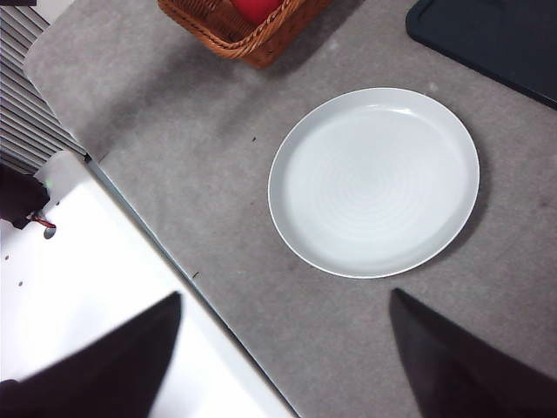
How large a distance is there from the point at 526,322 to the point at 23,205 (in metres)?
0.546

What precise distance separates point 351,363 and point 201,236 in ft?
0.640

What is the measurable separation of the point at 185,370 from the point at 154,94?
34.5cm

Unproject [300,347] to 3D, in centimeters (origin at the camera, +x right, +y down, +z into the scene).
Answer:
(1.3, 12.0, 33.7)

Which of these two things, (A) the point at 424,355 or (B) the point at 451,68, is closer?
(A) the point at 424,355

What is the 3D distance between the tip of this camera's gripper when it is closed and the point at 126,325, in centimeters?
4.8

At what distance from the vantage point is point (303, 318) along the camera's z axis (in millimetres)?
345

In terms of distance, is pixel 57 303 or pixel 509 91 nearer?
pixel 509 91

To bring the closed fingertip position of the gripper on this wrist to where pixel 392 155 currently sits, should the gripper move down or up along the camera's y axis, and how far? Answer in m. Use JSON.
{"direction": "up", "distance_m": 0.078}

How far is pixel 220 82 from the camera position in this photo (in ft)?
1.584

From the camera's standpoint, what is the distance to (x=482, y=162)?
1.109ft

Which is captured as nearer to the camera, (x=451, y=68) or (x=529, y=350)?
(x=529, y=350)

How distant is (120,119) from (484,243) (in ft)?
1.491

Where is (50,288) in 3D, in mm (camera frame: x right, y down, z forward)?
(-273, 94, 459)

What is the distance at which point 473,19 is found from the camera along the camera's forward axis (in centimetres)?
38.6

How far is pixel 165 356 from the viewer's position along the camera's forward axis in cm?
10.8

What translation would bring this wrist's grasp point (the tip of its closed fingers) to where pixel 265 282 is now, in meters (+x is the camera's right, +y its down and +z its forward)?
(-0.019, 0.041, 0.246)

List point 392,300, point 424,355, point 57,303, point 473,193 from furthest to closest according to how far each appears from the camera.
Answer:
point 57,303
point 473,193
point 392,300
point 424,355

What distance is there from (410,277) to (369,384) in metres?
0.091

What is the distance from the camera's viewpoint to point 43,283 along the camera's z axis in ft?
1.531

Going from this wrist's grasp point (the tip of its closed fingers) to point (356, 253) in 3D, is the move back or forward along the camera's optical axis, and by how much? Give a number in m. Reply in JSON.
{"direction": "forward", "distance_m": 0.222}

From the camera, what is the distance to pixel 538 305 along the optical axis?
0.944 feet

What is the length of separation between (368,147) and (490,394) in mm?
323

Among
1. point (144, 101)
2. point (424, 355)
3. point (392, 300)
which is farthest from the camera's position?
point (144, 101)

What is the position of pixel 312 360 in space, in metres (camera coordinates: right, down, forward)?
(0.022, 0.129, 0.330)

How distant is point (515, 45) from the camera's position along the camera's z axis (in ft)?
1.181

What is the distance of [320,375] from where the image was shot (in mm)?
324
